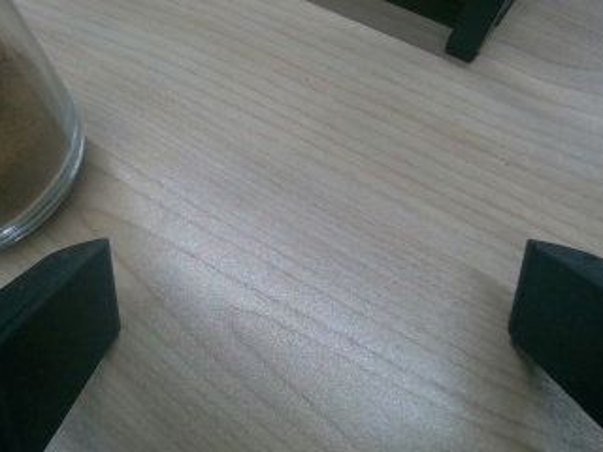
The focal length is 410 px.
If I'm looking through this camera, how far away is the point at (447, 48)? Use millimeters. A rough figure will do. 167mm
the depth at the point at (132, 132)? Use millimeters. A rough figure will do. 145mm
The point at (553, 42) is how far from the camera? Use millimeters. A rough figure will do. 175mm
